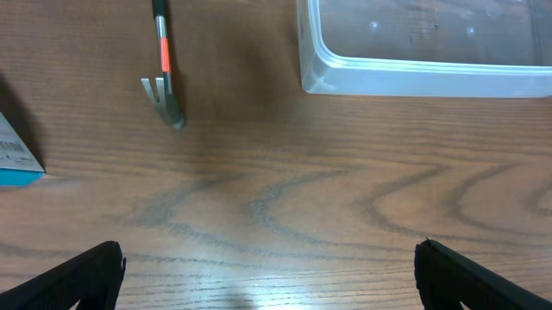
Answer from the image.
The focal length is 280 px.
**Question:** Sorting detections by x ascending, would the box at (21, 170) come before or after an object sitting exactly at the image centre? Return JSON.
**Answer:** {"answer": "before"}

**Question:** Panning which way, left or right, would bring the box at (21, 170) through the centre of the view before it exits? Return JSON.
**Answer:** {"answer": "left"}

